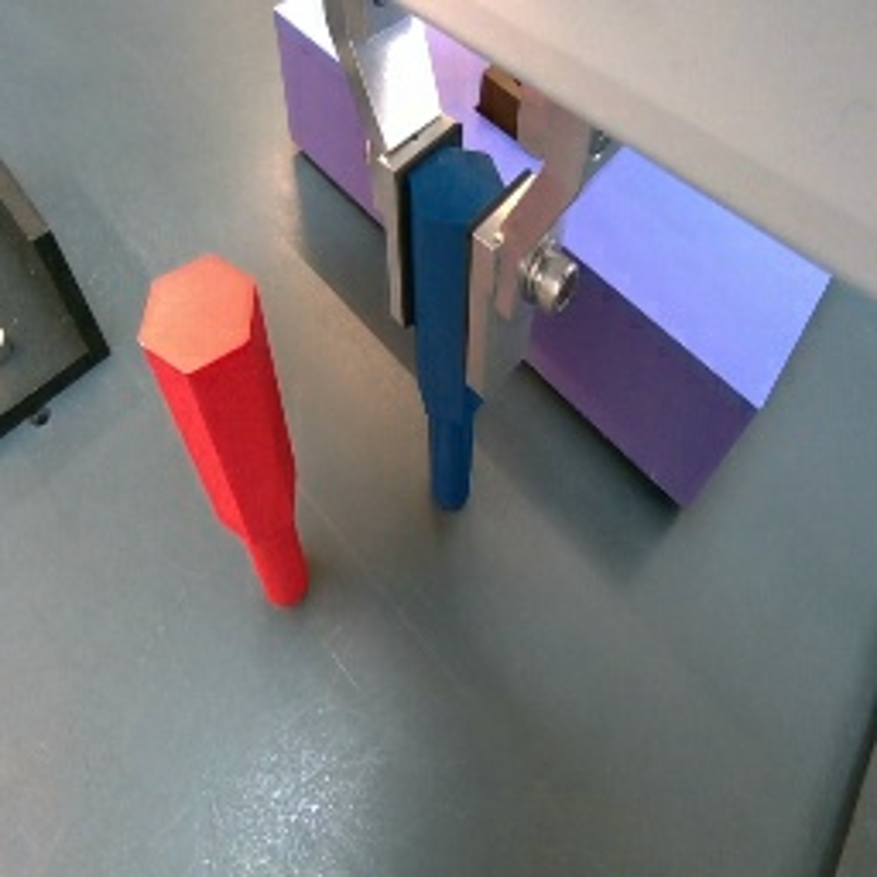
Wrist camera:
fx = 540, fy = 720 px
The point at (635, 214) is 54 mm above the table.
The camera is 176 mm above the table.
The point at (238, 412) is 87 mm above the table.
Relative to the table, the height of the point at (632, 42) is 144 mm.
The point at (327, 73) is 46 mm above the table.
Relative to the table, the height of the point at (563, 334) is 27 mm.
